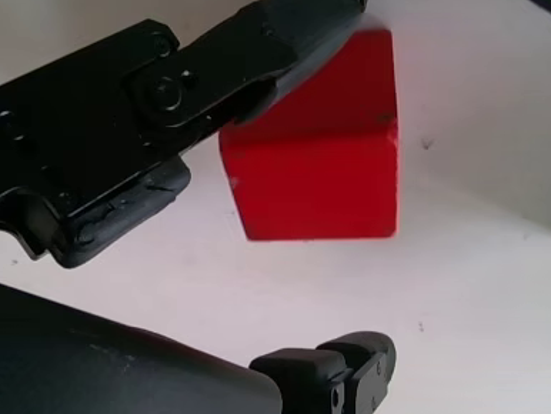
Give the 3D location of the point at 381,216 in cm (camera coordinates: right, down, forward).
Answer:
(2.6, 0.2, 14.3)

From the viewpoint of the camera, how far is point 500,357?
0.28 metres

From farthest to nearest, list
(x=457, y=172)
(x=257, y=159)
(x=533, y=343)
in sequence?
(x=533, y=343)
(x=457, y=172)
(x=257, y=159)

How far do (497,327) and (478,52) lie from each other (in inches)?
5.66

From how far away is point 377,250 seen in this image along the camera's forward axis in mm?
227

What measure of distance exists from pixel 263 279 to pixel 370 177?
0.12 m

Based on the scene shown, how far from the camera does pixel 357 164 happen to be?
132 millimetres

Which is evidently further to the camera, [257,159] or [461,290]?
[461,290]

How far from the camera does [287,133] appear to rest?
0.13 meters

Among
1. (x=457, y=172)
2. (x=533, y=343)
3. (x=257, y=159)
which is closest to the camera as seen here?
(x=257, y=159)

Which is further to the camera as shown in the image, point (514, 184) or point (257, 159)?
point (514, 184)

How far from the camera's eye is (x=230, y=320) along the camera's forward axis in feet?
0.90

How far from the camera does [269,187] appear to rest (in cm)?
13.9

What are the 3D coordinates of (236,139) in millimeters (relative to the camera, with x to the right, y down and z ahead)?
(-9, -16, 133)

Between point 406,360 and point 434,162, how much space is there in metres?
0.13

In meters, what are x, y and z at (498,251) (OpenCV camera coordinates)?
(0.085, 0.017, 0.220)

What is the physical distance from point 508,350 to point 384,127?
0.618 ft

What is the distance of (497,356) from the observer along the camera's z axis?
0.904ft

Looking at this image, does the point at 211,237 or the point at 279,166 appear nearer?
the point at 279,166

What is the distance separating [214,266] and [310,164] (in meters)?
0.12

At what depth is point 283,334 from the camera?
278 mm

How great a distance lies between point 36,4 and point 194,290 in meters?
0.14

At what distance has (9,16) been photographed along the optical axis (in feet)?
0.55
